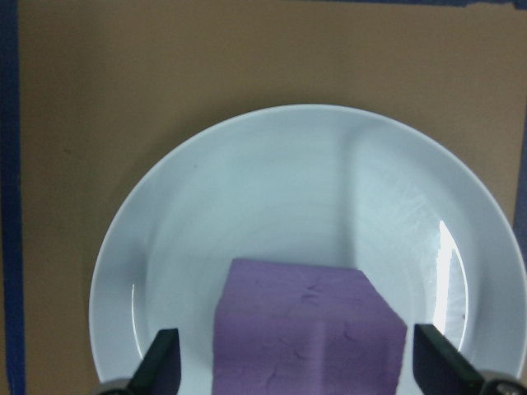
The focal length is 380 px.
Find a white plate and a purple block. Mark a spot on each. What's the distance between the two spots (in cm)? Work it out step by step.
White plate: at (272, 189), depth ≈ 17.4 cm
Purple block: at (308, 328), depth ≈ 12.3 cm
Gap in the image plane ≈ 4.7 cm
Depth gap = 17.4 − 12.3 = 5.1 cm
Distance = √(gap in the image plane² + depth gap²) = √(4.7² + 5.1²) = 6.9 cm
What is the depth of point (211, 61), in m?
0.173
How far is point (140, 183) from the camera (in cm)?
16.8
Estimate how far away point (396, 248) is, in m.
0.178
